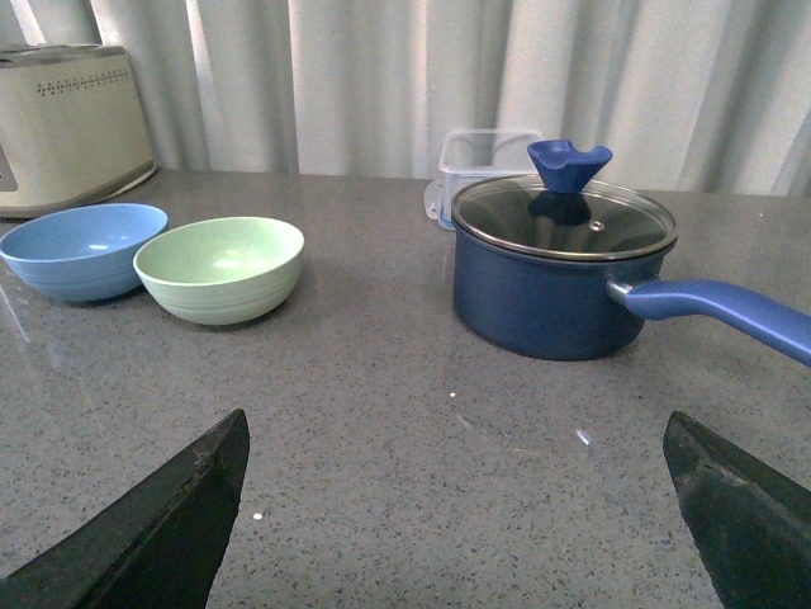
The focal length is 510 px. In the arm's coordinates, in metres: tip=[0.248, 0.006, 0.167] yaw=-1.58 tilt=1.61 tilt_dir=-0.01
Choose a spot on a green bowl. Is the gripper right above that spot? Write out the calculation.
Green bowl: at (179, 265)
Where the gripper would land: below the picture
Offset right in the picture ~ -0.212 m
Offset up in the picture ~ 0.335 m
Picture right, in the arm's axes = (cos(yaw), sin(yaw)) = (cos(-1.58), sin(-1.58)) = (-0.009, -1.000)
Picture up, in the arm's axes = (-sin(yaw), cos(yaw)) = (1.000, -0.009)
Move = offset right * picture right + offset up * picture up = -0.212 * (-0.009, -1.000) + 0.335 * (1.000, -0.009) = (0.337, 0.209) m
Goal = tip + move = (0.248, 0.006) + (0.337, 0.209) = (0.585, 0.215) m
Distance to move = sqrt(0.337**2 + 0.209**2) = 0.397 m
Lined up (within 0.02 m)? 0.397 >= 0.02, so no
